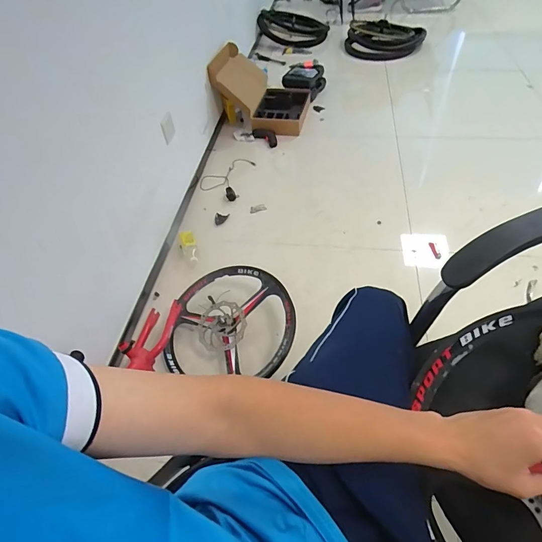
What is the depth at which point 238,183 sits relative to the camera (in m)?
1.74

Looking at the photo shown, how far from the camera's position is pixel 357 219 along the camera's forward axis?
151.6 centimetres

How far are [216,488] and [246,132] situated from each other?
72.65 inches

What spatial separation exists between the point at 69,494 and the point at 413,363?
1.574 ft

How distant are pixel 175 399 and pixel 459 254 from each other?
416 millimetres

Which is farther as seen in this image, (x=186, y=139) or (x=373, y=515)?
(x=186, y=139)

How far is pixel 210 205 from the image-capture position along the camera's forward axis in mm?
1593

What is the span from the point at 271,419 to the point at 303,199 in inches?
54.13

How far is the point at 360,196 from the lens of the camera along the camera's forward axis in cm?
162.1

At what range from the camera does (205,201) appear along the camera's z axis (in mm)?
1618

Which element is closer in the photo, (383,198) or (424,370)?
(424,370)

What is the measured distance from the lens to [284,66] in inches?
100.63

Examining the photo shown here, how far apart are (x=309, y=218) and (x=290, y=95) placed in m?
0.95

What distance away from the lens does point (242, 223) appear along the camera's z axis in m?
1.53

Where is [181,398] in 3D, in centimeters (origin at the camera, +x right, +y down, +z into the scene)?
(-7.2, 10.2, 29.4)

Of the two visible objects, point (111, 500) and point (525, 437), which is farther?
point (525, 437)

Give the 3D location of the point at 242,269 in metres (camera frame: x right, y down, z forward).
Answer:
(-0.093, -0.004, 1.212)

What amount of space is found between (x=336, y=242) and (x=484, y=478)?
1.13m

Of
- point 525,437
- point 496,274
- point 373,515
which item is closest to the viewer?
point 525,437

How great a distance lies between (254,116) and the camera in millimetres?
1996

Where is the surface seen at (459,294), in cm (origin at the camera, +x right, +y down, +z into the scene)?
(68.8, 8.7, 134.8)

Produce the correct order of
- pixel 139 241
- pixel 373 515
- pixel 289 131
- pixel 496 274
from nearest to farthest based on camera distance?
pixel 373 515 → pixel 139 241 → pixel 496 274 → pixel 289 131

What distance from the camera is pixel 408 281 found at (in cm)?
131.9
